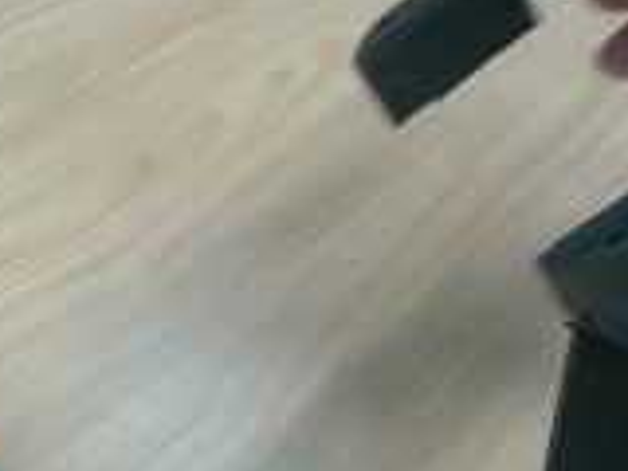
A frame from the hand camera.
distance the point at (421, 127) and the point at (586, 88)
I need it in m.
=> 0.091 meters.
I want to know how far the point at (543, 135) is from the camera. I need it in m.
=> 0.399 meters.
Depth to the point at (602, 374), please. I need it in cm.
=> 9.3 centimeters.
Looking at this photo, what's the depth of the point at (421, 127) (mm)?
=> 387 millimeters.
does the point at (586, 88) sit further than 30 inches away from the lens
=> No.
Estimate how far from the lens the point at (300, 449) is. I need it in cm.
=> 25.6 centimeters.
